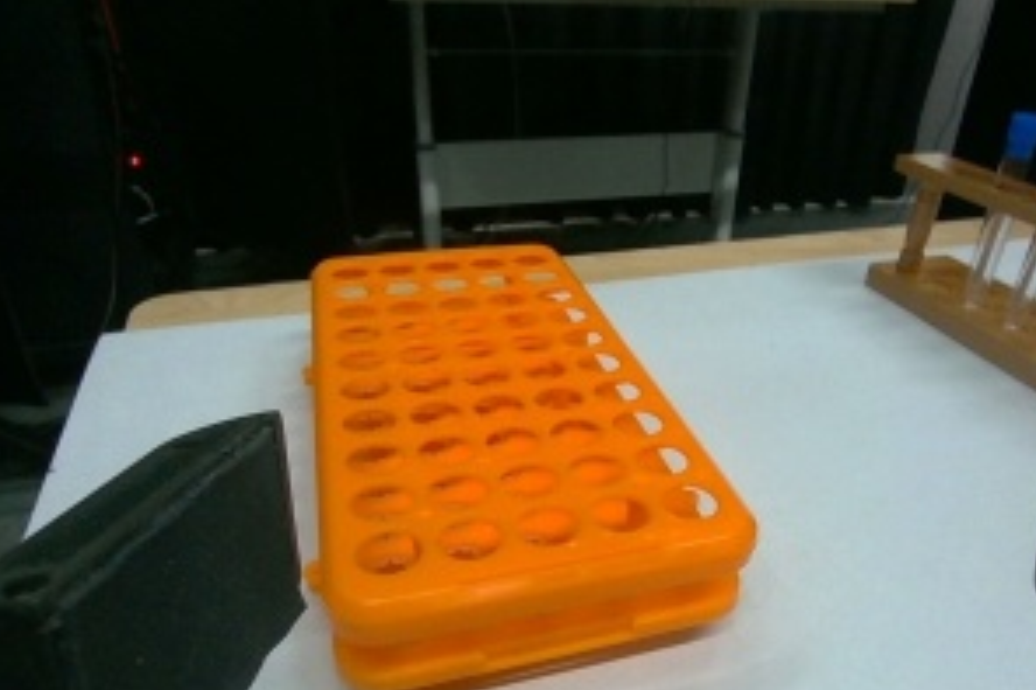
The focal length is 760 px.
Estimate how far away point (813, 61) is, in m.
2.36
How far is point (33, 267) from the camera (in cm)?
121.8
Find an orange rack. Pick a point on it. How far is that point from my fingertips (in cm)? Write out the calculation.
Where the fingertips would meet: at (659, 465), depth ≈ 11.4 cm
Orange rack: at (502, 467), depth ≈ 24.4 cm
Ahead = object depth - fingertip depth = 24.4 - 11.4 = 13.0 cm
Right of the fingertips ≈ -3.9 cm
Down from the fingertips ≈ 0.9 cm
Straight-line distance = √(ahead² + right² + down²) = √(13.0² + (-3.9)² + 0.9²) = 13.6 cm
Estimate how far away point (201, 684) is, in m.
0.07
